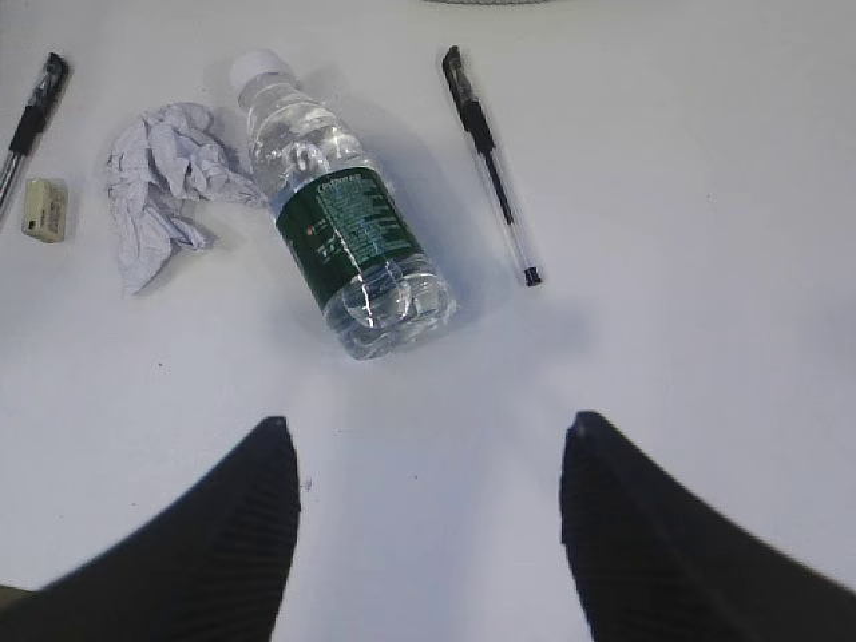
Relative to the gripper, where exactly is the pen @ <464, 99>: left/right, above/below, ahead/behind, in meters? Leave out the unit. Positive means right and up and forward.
[+0.029, +0.020, +0.290]
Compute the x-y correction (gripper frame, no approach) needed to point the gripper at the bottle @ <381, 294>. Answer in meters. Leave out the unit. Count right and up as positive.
[-0.017, -0.053]
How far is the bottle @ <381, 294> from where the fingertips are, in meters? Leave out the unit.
0.187
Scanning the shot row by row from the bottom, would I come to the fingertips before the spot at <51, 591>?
no
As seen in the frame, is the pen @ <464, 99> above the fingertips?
yes
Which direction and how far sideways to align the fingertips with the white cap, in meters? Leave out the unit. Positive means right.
-0.086
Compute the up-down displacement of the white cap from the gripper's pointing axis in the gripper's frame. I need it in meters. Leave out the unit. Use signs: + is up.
+0.040
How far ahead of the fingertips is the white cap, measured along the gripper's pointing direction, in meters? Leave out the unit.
0.278
